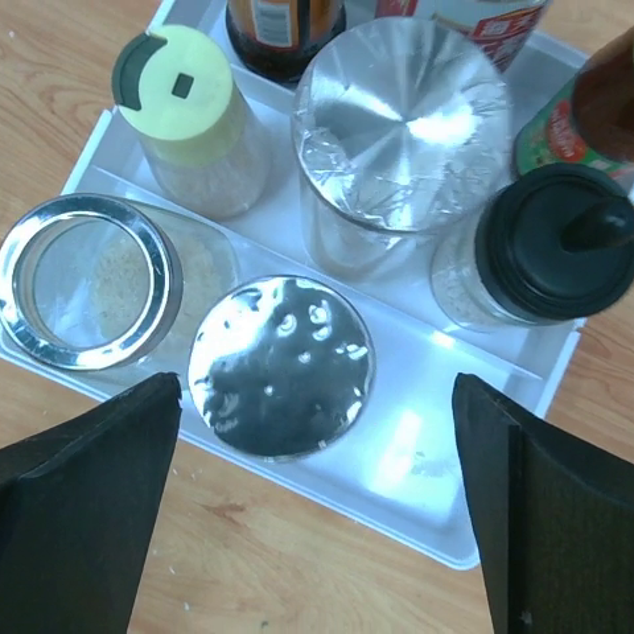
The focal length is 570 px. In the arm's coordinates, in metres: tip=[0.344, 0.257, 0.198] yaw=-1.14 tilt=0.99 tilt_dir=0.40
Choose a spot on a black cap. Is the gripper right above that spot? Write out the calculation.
Black cap: at (558, 238)
Where the gripper would land: (314, 387)
Offset right in the image ≈ 0.094 m
Offset up in the image ≈ 0.057 m
Image right, in the arm's axes = (cos(yaw), sin(yaw)) = (cos(-1.14), sin(-1.14)) = (0.418, -0.909)
Image up, in the arm's axes = (-sin(yaw), cos(yaw)) = (0.909, 0.418)
Move = offset right · image right + offset up · image up = 0.094 · (0.418, -0.909) + 0.057 · (0.909, 0.418) = (0.091, -0.062) m
Target = tip + move = (0.344, 0.257) + (0.091, -0.062) = (0.435, 0.195) m
Length of the move = √(0.091² + (-0.062)²) = 0.110 m
Lined up (within 0.02 m)? 0.110 ≥ 0.02, so no
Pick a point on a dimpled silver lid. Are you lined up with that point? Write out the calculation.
Dimpled silver lid: at (281, 355)
Where the gripper would land: (314, 387)
Offset right in the image ≈ -0.010 m
Offset up in the image ≈ 0.010 m
Image right, in the arm's axes = (cos(yaw), sin(yaw)) = (cos(-1.14), sin(-1.14)) = (0.418, -0.909)
Image up, in the arm's axes = (-sin(yaw), cos(yaw)) = (0.909, 0.418)
Move = offset right · image right + offset up · image up = -0.010 · (0.418, -0.909) + 0.010 · (0.909, 0.418) = (0.005, 0.013) m
Target = tip + move = (0.344, 0.257) + (0.005, 0.013) = (0.349, 0.270) m
Length of the move = √(0.005² + 0.013²) = 0.014 m
Lined up (within 0.02 m)? 0.014 < 0.02, so yes
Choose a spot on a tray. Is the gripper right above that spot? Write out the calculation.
Tray: at (382, 476)
Where the gripper would land: (314, 387)
Offset right in the image ≈ 0.039 m
Offset up in the image ≈ -0.051 m
Image right, in the arm's axes = (cos(yaw), sin(yaw)) = (cos(-1.14), sin(-1.14)) = (0.418, -0.909)
Image up, in the arm's axes = (-sin(yaw), cos(yaw)) = (0.909, 0.418)
Move = offset right · image right + offset up · image up = 0.039 · (0.418, -0.909) + (-0.051) · (0.909, 0.418) = (-0.030, -0.057) m
Target = tip + move = (0.344, 0.257) + (-0.030, -0.057) = (0.314, 0.200) m
Length of the move = √((-0.030)² + (-0.057)²) = 0.064 m
Lined up (within 0.02 m)? 0.064 ≥ 0.02, so no
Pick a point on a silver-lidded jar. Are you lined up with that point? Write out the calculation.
Silver-lidded jar: at (114, 274)
Where the gripper would land: (314, 387)
Offset right in the image ≈ -0.077 m
Offset up in the image ≈ 0.043 m
Image right, in the arm's axes = (cos(yaw), sin(yaw)) = (cos(-1.14), sin(-1.14)) = (0.418, -0.909)
Image up, in the arm's axes = (-sin(yaw), cos(yaw)) = (0.909, 0.418)
Move = offset right · image right + offset up · image up = -0.077 · (0.418, -0.909) + 0.043 · (0.909, 0.418) = (0.007, 0.088) m
Target = tip + move = (0.344, 0.257) + (0.007, 0.088) = (0.351, 0.345) m
Length of the move = √(0.007² + 0.088²) = 0.088 m
Lined up (within 0.02 m)? 0.088 ≥ 0.02, so no
